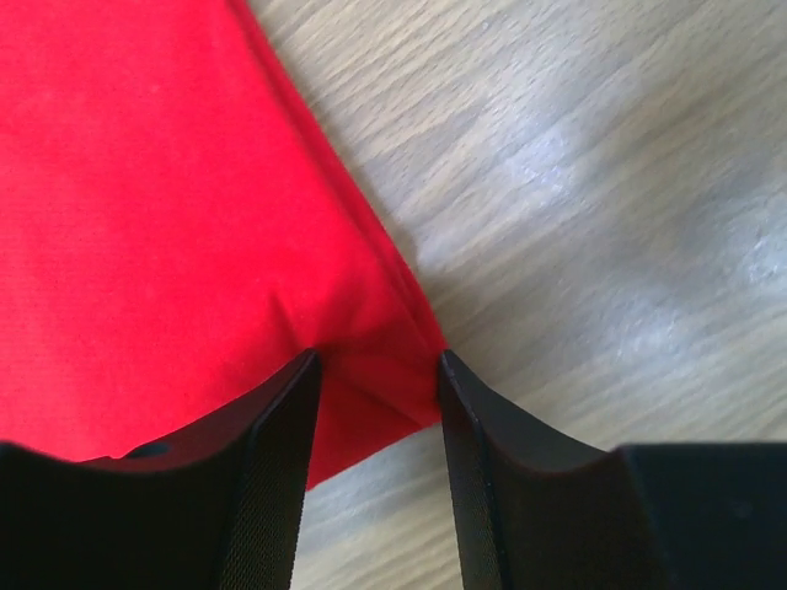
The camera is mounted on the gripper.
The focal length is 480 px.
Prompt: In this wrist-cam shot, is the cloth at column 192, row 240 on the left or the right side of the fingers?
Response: left

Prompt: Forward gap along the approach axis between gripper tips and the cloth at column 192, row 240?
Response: approximately 3.4 cm

